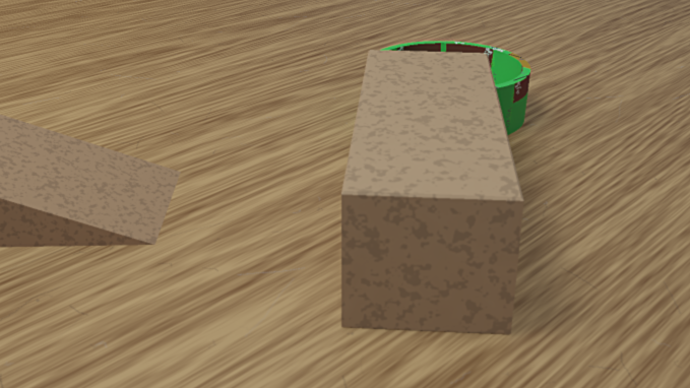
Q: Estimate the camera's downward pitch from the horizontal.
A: 27 degrees
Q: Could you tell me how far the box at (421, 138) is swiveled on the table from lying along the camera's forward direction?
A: 5 degrees
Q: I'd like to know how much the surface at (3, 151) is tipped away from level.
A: 21 degrees
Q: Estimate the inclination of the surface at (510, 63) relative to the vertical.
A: 2 degrees
